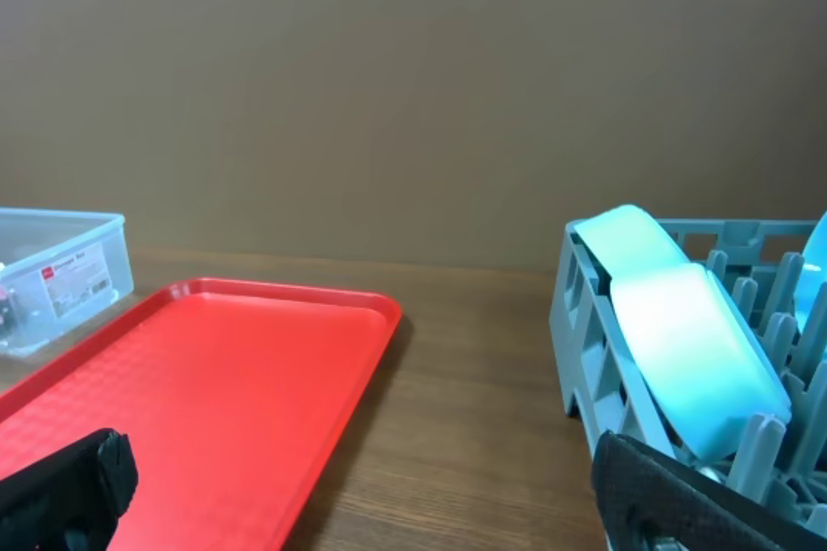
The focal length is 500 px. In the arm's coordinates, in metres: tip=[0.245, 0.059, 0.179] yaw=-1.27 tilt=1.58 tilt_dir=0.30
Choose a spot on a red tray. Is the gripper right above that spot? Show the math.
Red tray: at (223, 373)
Spot straight below the gripper: below the image
Error right in the image ≈ -0.141 m
Error up in the image ≈ 0.305 m
Image right, in the arm's axes = (cos(yaw), sin(yaw)) = (cos(-1.27), sin(-1.27)) = (0.296, -0.955)
Image up, in the arm's axes = (-sin(yaw), cos(yaw)) = (0.955, 0.296)
Move = error right × image right + error up × image up = -0.141 × (0.296, -0.955) + 0.305 × (0.955, 0.296) = (0.250, 0.225) m
New position = tip + move = (0.245, 0.059) + (0.250, 0.225) = (0.495, 0.284) m
Length of the move = √(0.250² + 0.225²) = 0.336 m
Lined up (within 0.02 m)? 0.336 ≥ 0.02, so no
